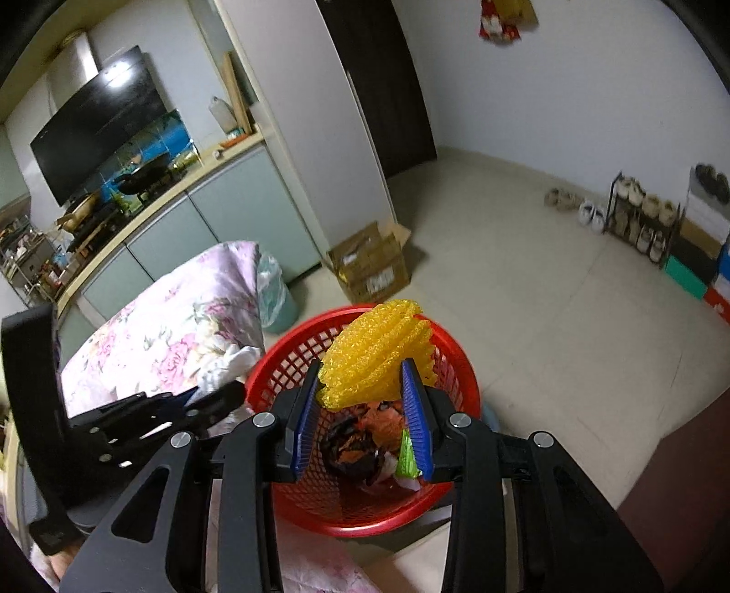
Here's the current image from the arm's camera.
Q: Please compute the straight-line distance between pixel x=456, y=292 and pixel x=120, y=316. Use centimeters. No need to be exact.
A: approximately 112 cm
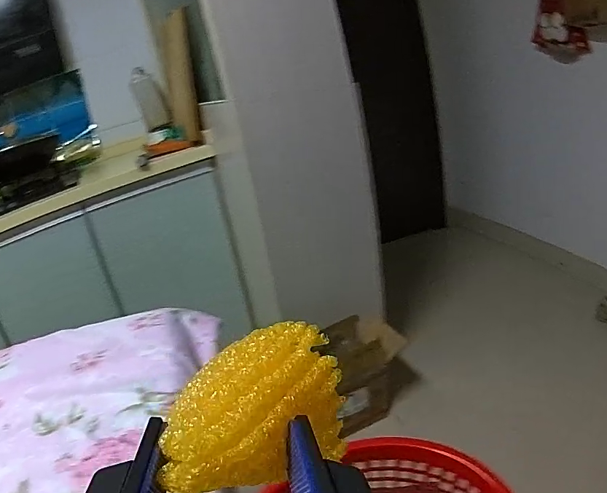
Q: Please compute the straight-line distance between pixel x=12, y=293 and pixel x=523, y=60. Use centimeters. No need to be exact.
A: approximately 211 cm
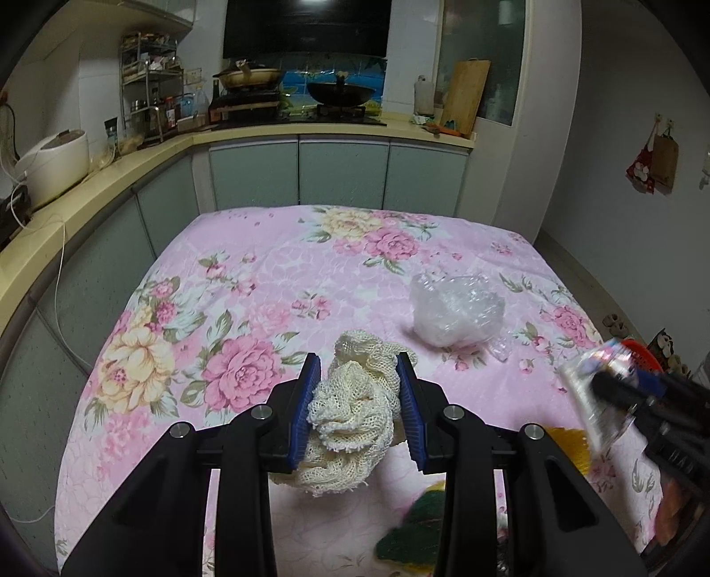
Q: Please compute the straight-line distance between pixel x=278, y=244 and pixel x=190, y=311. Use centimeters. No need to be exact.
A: approximately 15 cm
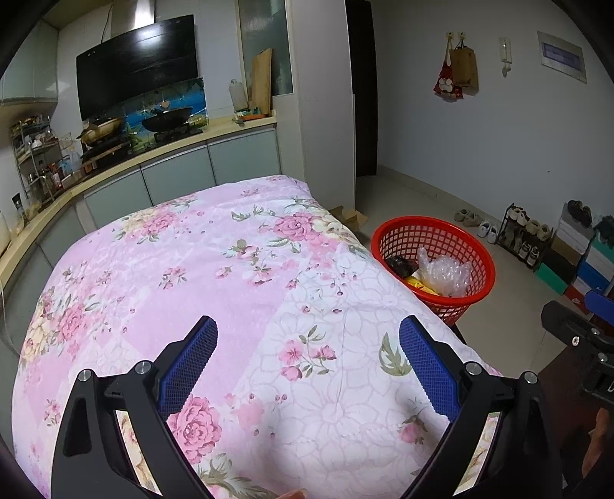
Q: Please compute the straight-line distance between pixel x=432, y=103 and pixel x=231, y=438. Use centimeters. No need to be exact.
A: approximately 229 cm
